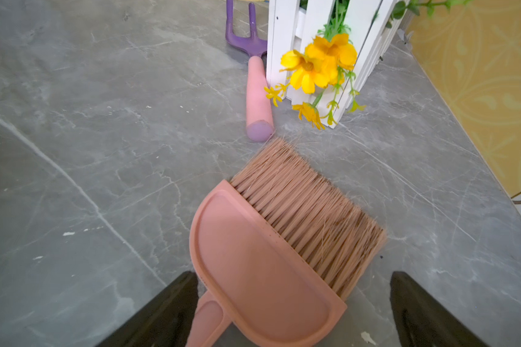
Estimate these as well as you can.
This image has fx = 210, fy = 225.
Operator: Which way, up or down in its own camera frame, should the end effector shift to point directly at the white fence-style flower pot at pixel <309, 29>?
Robot: up
Operator: Which way, up or down in its own camera frame, should the end effector shift to point directly at the purple rake at pixel <254, 45>?
Robot: up
Operator: How far must I push the gripper forward so the fingertips line up with the pink brush at pixel <267, 266> (centimeters)? Roughly is fine.
Robot: 4
Operator: Give the along-axis distance from the fingertip plane to the white fence-style flower pot at pixel <309, 29>. Measure in centimeters. Roughly is fine.
Robot: 13
Operator: State the lateral offset of the purple rake at pixel <254, 45> with respect to the gripper tips. Measure in centimeters. Roughly is fine.
Robot: left: 5
Operator: remaining fingertip advance to the purple rake at pixel <254, 45> (centimeters)? Roughly is fine.
Robot: 24
